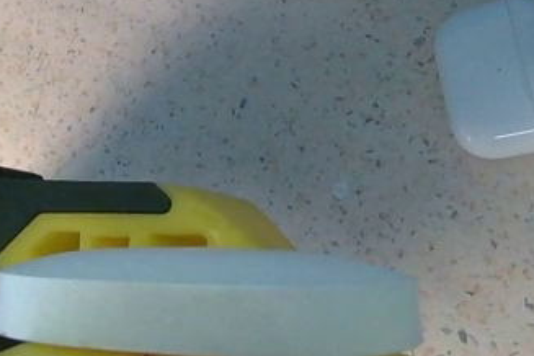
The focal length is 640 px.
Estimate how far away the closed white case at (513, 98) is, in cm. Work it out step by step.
Real size ≈ 5.8 cm
Edges: (489, 2), (527, 152)
Size in the image = sqrt((527 - 489)^2 + (152 - 2)^2) = 155 px
Depth = focal length * real size / size in the image = 640 * 5.8 / 155 = 23.9 cm
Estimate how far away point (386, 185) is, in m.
0.266
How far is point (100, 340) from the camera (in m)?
0.072
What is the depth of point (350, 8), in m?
0.291
